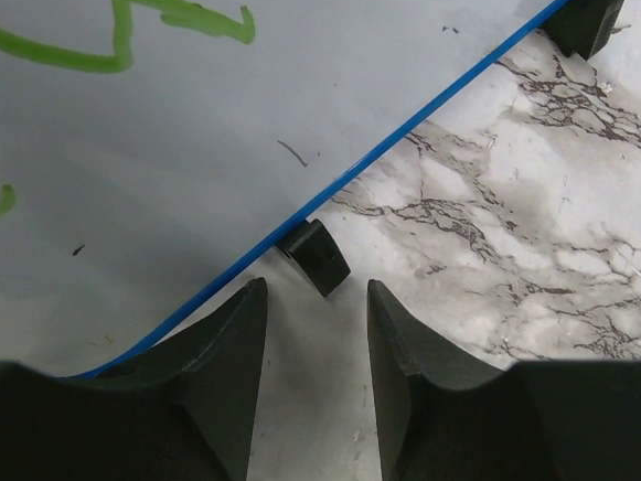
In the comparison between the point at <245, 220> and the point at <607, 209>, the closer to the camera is the point at <245, 220>.
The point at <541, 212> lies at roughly 17 cm from the camera.
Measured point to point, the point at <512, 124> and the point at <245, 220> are 12 cm apart.
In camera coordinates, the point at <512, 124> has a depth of 17 cm.
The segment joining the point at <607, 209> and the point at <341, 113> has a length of 13 cm.
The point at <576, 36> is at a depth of 16 cm.
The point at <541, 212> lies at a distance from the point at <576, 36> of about 7 cm.
